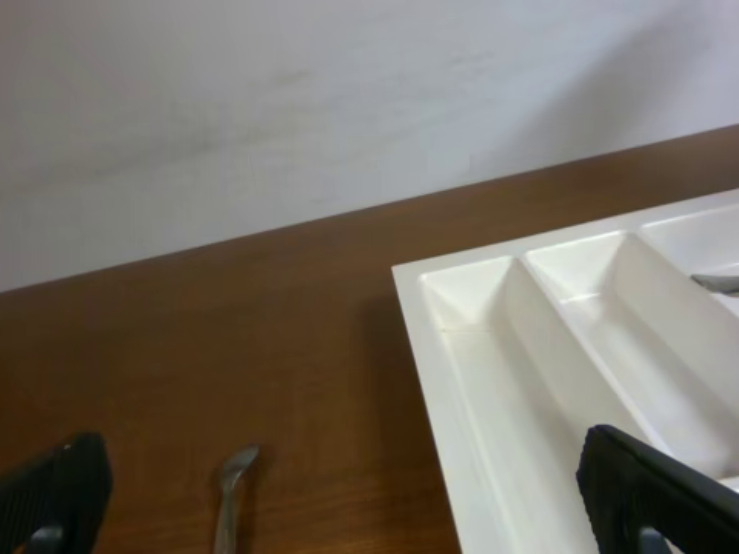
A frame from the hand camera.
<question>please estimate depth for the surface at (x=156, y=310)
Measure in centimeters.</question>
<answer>51.1 cm</answer>
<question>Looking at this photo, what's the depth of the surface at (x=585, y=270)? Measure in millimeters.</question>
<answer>377 mm</answer>
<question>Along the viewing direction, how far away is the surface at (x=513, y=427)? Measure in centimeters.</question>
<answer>30.3 cm</answer>
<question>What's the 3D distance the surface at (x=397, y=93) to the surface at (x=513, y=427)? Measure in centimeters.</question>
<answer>39.5 cm</answer>
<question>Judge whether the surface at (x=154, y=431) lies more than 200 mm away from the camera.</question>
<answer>Yes</answer>
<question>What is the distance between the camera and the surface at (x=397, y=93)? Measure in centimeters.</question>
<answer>55.9 cm</answer>
